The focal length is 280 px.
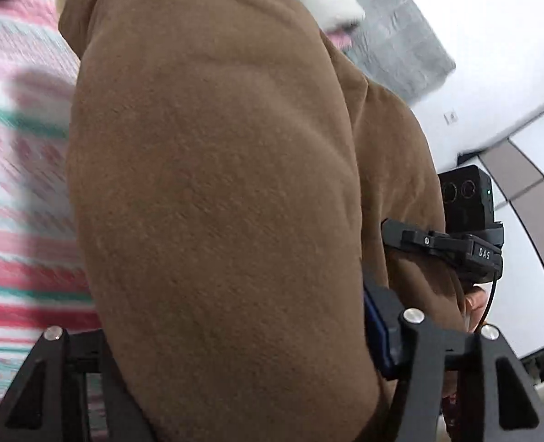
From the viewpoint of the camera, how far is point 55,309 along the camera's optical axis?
125 millimetres

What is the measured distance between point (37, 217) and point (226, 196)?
160 mm

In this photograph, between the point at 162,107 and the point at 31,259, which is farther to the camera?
the point at 31,259

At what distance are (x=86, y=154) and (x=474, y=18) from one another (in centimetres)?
230.7

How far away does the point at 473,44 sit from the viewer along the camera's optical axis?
131.9 cm

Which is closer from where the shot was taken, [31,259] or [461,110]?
[31,259]

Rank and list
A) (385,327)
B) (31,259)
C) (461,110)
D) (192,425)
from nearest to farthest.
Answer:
(192,425)
(385,327)
(31,259)
(461,110)

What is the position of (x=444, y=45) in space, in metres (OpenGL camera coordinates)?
(1.209, 1.186, -1.416)

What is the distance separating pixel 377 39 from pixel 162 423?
2.012 metres

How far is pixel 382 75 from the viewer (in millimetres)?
1603

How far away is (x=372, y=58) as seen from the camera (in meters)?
1.549

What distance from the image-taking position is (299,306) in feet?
0.203

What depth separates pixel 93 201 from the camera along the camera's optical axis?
0.060 meters

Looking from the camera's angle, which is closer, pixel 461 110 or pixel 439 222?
pixel 439 222

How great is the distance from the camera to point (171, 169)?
0.199 ft

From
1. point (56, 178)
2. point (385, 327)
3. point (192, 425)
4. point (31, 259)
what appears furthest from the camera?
point (56, 178)

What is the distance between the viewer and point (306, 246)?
6.5cm

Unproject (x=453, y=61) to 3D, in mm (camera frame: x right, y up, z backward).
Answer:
(1271, 1074, -1430)

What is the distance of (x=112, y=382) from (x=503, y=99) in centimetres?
244.1

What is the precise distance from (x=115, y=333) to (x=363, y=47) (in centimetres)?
196.3

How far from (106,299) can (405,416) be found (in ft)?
0.241

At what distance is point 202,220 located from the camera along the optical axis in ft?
0.198

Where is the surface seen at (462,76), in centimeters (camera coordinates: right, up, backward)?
(138.4, 100.2, -149.8)
